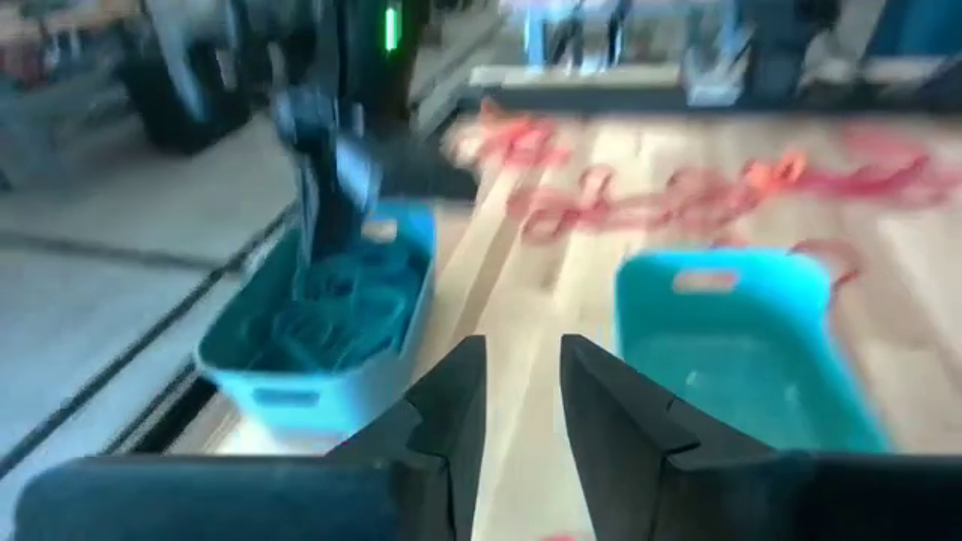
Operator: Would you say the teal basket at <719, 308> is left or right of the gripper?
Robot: Right for the teal basket at <719, 308>.
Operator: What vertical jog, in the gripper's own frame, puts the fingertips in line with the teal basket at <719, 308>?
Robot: It's 6.0cm down.
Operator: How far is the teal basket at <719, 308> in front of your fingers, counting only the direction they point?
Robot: That'd be 16.3cm.
